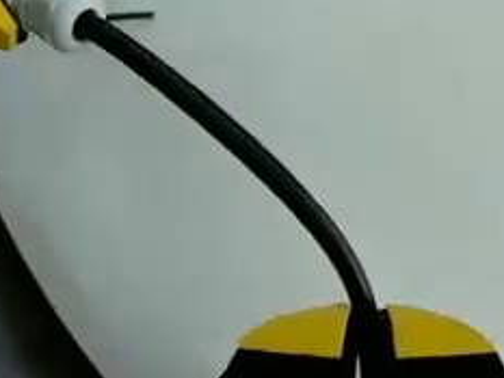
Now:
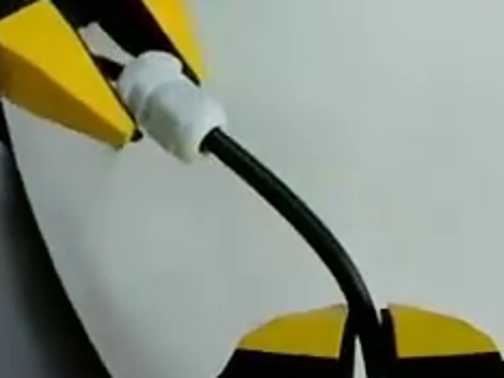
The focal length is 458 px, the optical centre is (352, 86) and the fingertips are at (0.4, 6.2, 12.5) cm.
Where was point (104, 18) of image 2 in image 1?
out of view
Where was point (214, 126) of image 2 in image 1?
[87, 9]
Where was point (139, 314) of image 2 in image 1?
[103, 285]
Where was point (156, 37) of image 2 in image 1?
out of view
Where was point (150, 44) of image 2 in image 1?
out of view
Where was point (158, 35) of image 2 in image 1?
out of view
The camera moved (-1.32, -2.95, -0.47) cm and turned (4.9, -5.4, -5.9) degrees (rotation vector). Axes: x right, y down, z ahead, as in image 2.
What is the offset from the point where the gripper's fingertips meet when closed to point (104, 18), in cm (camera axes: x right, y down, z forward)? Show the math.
Same point in image 1: out of view, so can't triangulate
Depth by eye ≈ 13.9 cm
Right of the camera ≈ -8.5 cm
Down from the camera ≈ -2.3 cm
From the fingertips = (right, down, depth) - fingertips = (-8.5, -2.3, 13.9) - (0.4, 6.2, 12.5) = (-8.9, -8.5, 1.4) cm
Between the fingers? no
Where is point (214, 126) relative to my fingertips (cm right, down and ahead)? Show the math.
Same point in image 1: (87, 9)
Lens distortion: too large to triangulate
Depth by eye ≈ 10.8 cm
Right of the camera ≈ -3.4 cm
Down from the camera ≈ 1.0 cm
From the fingertips = (right, down, depth) - fingertips = (-3.4, 1.0, 10.8) - (0.4, 6.2, 12.5) = (-3.8, -5.2, -1.7) cm
Between the fingers? no
